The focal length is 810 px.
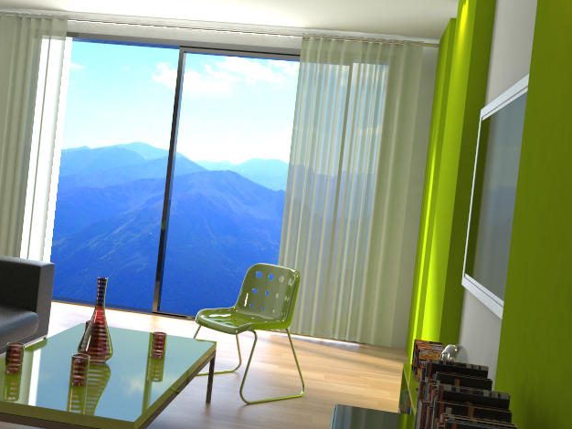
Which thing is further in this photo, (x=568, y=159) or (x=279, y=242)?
(x=279, y=242)

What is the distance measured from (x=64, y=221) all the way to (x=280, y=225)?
3.51 metres

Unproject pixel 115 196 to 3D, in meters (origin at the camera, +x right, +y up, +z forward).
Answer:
(-2.81, 0.29, 13.19)

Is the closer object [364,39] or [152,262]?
[364,39]

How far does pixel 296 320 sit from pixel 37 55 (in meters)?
3.33

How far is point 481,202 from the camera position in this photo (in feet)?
13.1

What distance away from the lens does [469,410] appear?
6.29 ft

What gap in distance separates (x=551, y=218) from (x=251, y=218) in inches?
444

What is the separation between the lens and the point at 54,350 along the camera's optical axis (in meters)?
3.88

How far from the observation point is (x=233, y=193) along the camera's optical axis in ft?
43.9

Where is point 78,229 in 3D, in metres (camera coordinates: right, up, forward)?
(-3.39, -0.25, 13.01)

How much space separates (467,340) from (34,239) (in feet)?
14.4

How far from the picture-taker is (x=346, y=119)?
6914 mm

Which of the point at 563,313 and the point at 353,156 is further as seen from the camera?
the point at 353,156

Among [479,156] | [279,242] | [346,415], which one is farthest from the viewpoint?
[279,242]

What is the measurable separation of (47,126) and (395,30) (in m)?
3.16

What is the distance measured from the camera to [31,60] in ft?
23.5

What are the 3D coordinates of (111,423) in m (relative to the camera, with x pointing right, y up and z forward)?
(-0.64, -0.77, 2.94)

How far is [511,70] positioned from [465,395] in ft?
7.05

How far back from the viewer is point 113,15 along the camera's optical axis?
7079 mm

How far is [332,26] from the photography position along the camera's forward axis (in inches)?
266

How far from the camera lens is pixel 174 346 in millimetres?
4328

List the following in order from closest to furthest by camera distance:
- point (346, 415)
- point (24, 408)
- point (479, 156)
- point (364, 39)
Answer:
point (346, 415) < point (24, 408) < point (479, 156) < point (364, 39)
